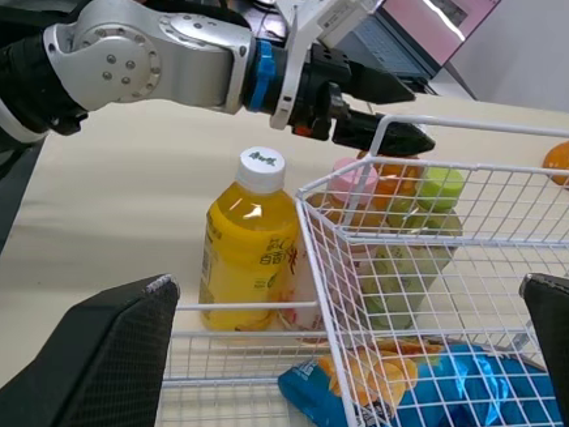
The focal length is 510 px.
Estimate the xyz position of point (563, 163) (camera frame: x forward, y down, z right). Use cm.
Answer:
(56.7, -5.7, 32.0)

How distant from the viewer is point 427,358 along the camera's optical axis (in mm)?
272

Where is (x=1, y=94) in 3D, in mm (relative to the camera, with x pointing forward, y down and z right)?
(323, -72, -171)

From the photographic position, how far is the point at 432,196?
12.62 inches

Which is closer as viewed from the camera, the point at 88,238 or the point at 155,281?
the point at 155,281

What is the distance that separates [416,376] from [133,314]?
0.224 m

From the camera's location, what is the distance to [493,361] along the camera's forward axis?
27.7 cm

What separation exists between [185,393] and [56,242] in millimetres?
170

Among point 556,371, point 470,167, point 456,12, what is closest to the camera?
point 556,371

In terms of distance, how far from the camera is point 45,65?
0.319 metres

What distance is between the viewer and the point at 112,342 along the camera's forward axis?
0.069 m

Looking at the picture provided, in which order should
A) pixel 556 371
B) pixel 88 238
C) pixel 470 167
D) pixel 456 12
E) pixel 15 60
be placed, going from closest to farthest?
pixel 556 371, pixel 470 167, pixel 15 60, pixel 88 238, pixel 456 12

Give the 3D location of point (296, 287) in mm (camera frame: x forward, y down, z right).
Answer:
(350, 51, 9)

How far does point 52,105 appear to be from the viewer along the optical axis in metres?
0.331

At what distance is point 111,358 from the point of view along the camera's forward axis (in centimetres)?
6.8

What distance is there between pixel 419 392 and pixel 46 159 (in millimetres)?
396

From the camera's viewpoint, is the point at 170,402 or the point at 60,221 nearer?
the point at 170,402

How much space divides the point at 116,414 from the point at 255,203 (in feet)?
0.793

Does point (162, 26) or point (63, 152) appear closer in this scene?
point (162, 26)

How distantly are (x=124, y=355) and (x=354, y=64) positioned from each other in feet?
1.091

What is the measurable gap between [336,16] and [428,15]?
77.5 cm

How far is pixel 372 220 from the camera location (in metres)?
0.321

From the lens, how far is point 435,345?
286 millimetres
